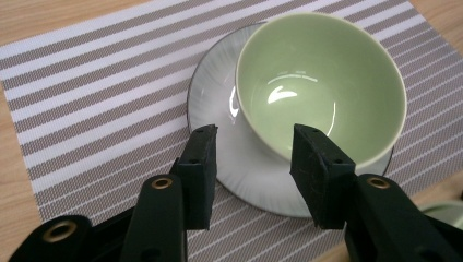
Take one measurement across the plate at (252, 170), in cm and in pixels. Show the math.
Real size ≈ 14.5 cm
Edges: (217, 43), (259, 208)
Size in pixels = √((259 − 217)² + (208 − 43)²) = 170 px
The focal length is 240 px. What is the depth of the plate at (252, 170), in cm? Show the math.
Distance from the camera = focal length × real size / size in pixels = 240 × 14.5 / 170 = 20.5 cm
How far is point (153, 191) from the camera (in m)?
0.067
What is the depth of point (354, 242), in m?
0.068
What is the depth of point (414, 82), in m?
0.258
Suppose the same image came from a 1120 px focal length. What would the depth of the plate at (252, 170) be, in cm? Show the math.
Distance from the camera = focal length × real size / size in pixels = 1120 × 14.5 / 170 = 95.5 cm
